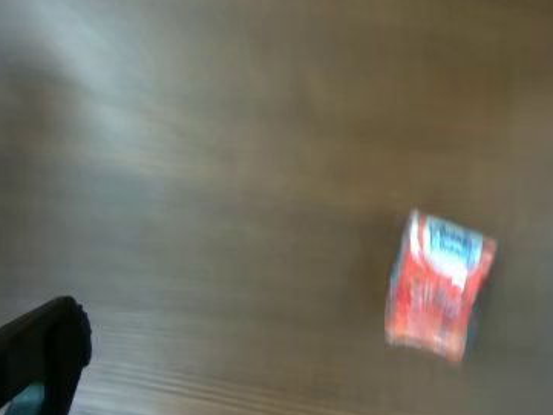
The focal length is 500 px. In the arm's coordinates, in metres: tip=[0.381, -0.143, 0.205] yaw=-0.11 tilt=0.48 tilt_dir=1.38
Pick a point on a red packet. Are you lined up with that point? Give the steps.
Red packet: pixel (443, 268)
Going straight down, the gripper lands at: (319, 210)
Error right in the image ≈ 0.072 m
Error up in the image ≈ -0.031 m
Image right, in the arm's axes = (cos(yaw), sin(yaw)) = (cos(-0.11), sin(-0.11)) = (0.994, -0.110)
Image up, in the arm's axes = (-sin(yaw), cos(yaw)) = (0.110, 0.994)
Move = error right × image right + error up × image up = 0.072 × (0.994, -0.110) + (-0.031) × (0.110, 0.994) = (0.068, -0.039) m
Goal = tip + move = (0.381, -0.143) + (0.068, -0.039) = (0.449, -0.182) m
Length of the move = √(0.068² + (-0.039)²) = 0.078 m
Lined up (within 0.02 m)? 0.078 ≥ 0.02, so no
